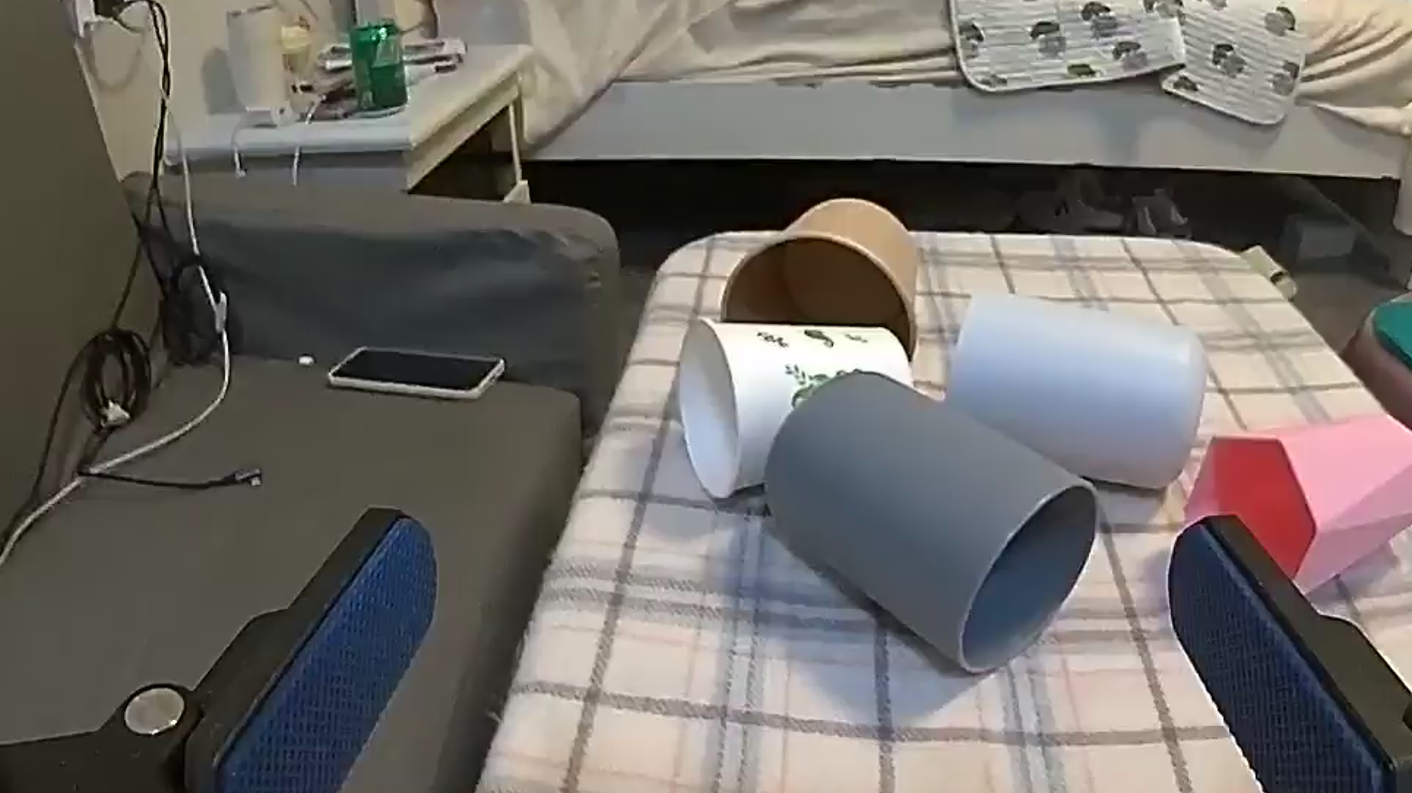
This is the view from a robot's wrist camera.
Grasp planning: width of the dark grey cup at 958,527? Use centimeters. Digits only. 6.8
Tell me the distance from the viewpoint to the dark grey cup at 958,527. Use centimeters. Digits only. 25.5
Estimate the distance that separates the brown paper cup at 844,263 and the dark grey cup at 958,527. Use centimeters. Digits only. 17.0
